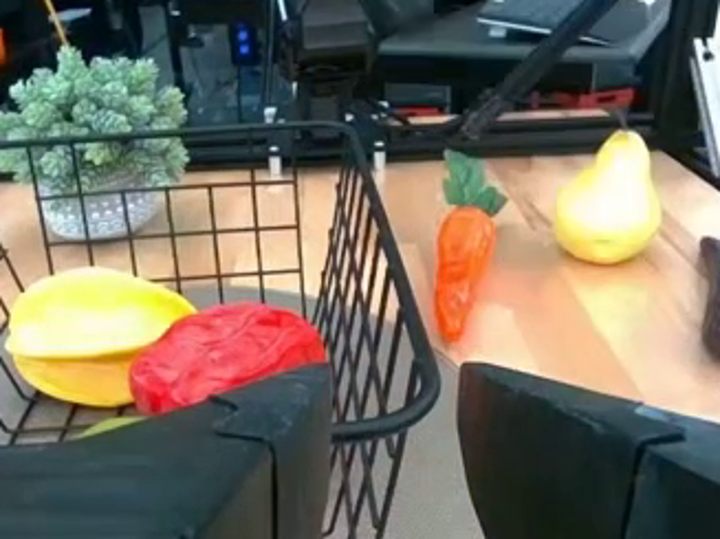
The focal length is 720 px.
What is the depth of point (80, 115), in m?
0.527
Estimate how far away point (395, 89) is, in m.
1.022
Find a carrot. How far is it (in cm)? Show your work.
Position in the image: (467, 225)
Opposite edges: (436, 245), (491, 250)
Apparent size = sqrt((491 - 436)^2 + (250 - 245)^2) = 55 px
Real size: about 3.8 cm
Depth = focal length * real size / apparent size = 720 * 3.8 / 55 = 49.7 cm
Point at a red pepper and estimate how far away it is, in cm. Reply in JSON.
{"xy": [243, 342], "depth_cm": 31.6}
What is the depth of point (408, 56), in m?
0.988
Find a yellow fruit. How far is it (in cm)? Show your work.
Position in the image: (608, 203)
Opposite edges: (570, 255), (648, 168)
Apparent size = sqrt((648 - 570)^2 + (255 - 168)^2) = 117 px
Real size: about 7.9 cm
Depth = focal length * real size / apparent size = 720 * 7.9 / 117 = 48.6 cm
